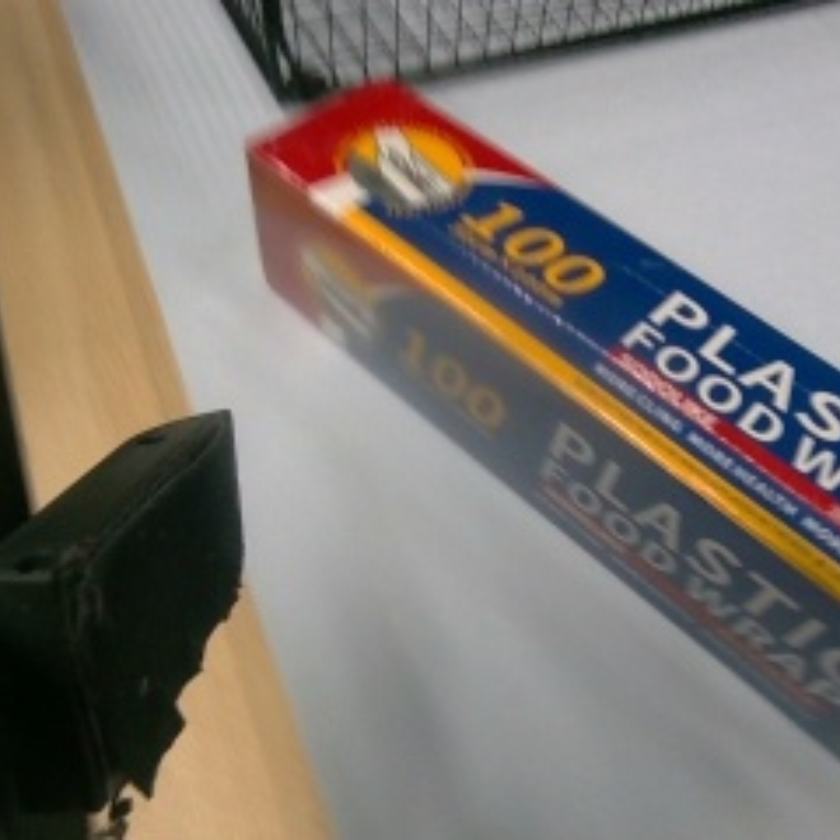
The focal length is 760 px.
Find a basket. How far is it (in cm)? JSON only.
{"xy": [330, 43], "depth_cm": 30.9}
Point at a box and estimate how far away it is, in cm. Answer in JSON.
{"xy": [673, 428], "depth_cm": 16.2}
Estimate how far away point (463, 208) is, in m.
0.193
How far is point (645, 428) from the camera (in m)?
0.162
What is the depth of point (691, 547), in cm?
16.9
